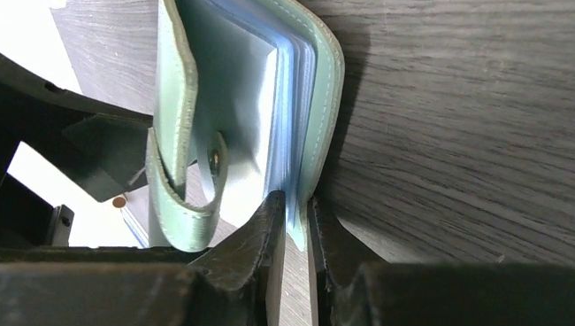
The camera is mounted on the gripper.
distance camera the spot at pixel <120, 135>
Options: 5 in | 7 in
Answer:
7 in
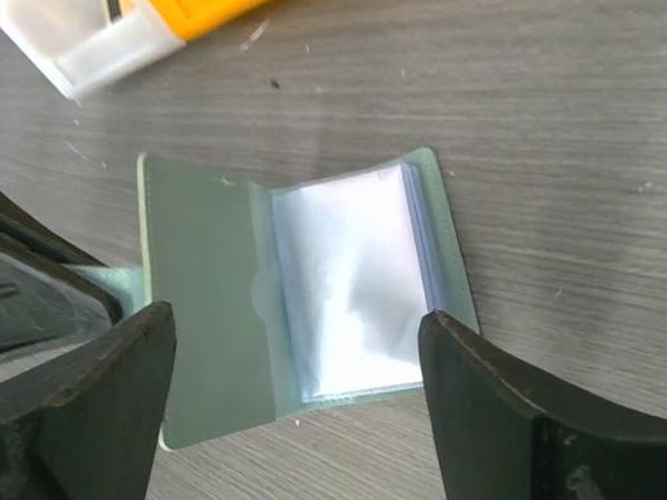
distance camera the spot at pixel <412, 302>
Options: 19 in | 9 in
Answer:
9 in
